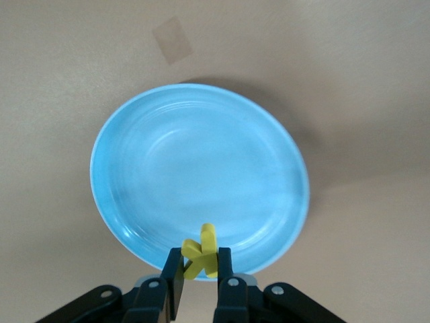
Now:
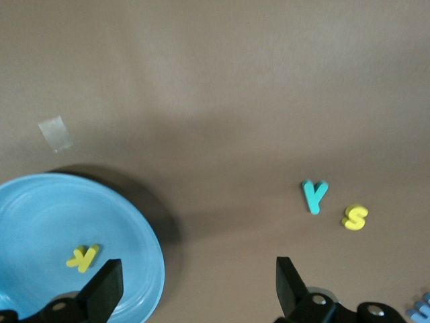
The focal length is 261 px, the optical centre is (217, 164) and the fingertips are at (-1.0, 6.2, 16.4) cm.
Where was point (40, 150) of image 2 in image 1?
[154, 64]
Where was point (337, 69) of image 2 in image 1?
out of view
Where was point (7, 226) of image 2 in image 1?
[125, 157]
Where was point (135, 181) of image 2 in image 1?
[266, 92]
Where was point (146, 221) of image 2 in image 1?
[289, 137]
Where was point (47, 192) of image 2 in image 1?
[165, 114]
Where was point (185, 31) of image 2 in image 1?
out of view
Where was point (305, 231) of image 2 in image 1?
out of view
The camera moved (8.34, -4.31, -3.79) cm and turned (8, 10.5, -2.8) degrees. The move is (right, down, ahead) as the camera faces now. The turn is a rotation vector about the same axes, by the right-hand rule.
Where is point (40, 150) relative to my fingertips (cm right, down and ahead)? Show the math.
In image 1: (154, 64)
Lens distortion: small
Corrected for the turn = (154, 64) rotated by (-8, -10.5, 2.8) degrees = (109, 95)
Parallax in x = 109 - 40 = 69 px
Pixels from centre = 109 - 217 = -108 px
Depth = (focal length × move right - pixels from centre × move ahead) / parallax = (261 × 8.34 - (-108) × (-3.79)) / 69 = (2176.74 - 409.32) / 69 = 1767.42 / 69 = 25.6 cm
Right of the camera ≈ -17.5 cm
Down from the camera ≈ -1.4 cm
Offset = (right, down, depth) - fingertips = (-17.5, -1.4, 25.6) - (-1.0, 6.2, 16.4) = (-16.5, -7.6, 9.2) cm
Between the fingers? no
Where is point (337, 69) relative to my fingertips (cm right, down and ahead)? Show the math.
In image 1: out of view, so can't triangulate
Depth ≈ 23.0 cm
Right of the camera = (x - centre x) × depth / focal length = (337 - 217) × 23.0 / 261 = 10.6 cm
Down from the camera = (y - centre y) × depth / focal length = (69 - 164) × 23.0 / 261 = -8.4 cm
Offset = (right, down, depth) - fingertips = (10.6, -8.4, 23.0) - (-1.0, 6.2, 16.4) = (11.6, -14.6, 6.6) cm
Between the fingers? no
